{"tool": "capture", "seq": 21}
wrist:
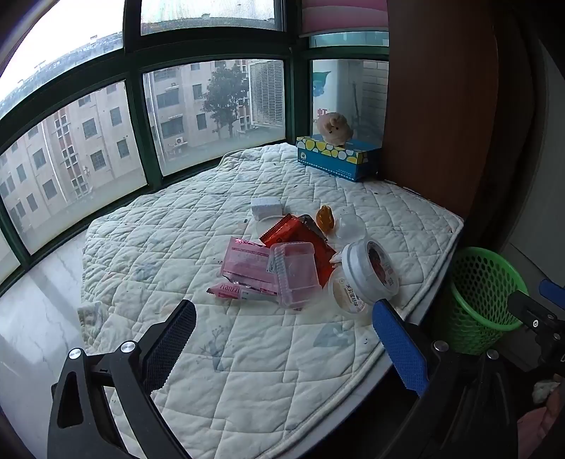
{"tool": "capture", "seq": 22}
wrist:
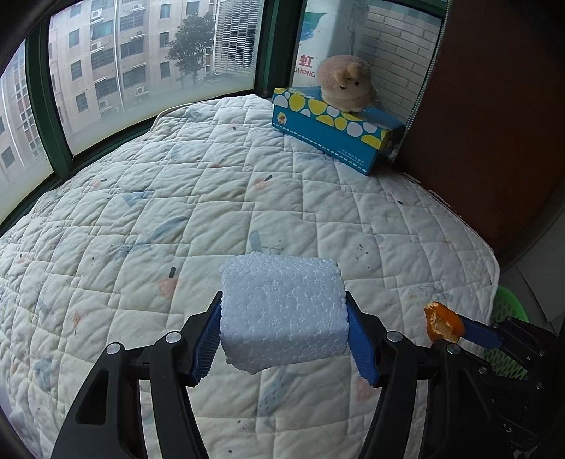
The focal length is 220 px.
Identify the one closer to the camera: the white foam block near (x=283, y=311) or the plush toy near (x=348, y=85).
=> the white foam block
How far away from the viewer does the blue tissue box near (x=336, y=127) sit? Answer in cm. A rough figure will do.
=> 31 cm
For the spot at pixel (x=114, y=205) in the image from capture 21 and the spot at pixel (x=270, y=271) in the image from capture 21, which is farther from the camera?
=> the spot at pixel (x=114, y=205) in the image from capture 21
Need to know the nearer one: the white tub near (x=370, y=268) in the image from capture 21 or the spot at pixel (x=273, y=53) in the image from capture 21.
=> the white tub near (x=370, y=268) in the image from capture 21
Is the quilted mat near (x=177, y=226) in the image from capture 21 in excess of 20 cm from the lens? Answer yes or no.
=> yes
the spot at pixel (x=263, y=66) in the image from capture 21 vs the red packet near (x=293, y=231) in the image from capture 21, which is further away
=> the spot at pixel (x=263, y=66) in the image from capture 21
